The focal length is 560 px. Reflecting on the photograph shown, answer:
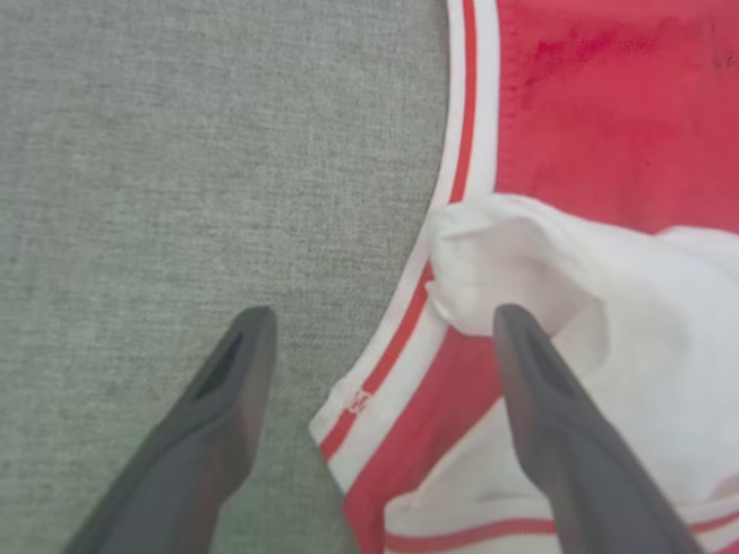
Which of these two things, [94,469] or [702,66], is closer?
[94,469]

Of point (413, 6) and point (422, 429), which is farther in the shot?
point (413, 6)

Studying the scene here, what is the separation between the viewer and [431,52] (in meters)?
0.169

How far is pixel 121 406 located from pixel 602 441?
100 mm

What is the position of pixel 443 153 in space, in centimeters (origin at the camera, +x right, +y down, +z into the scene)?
(2.1, -3.6, 15.7)

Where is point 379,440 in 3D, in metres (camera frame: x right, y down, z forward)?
(0.002, 0.037, 0.127)

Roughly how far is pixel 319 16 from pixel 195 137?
5.6 centimetres

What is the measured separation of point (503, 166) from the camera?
0.156 metres

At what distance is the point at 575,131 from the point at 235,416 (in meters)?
0.131

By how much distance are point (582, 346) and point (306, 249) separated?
0.230 ft

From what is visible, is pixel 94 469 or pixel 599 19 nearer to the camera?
pixel 94 469

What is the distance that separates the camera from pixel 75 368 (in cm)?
12.5

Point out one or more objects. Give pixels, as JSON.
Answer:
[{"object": "white sleeve", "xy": [702, 347]}]

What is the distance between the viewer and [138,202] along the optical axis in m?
0.140

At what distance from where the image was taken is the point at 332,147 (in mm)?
153

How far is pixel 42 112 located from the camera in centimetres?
14.5

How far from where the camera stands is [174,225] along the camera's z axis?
0.456 feet

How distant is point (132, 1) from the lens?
0.526ft
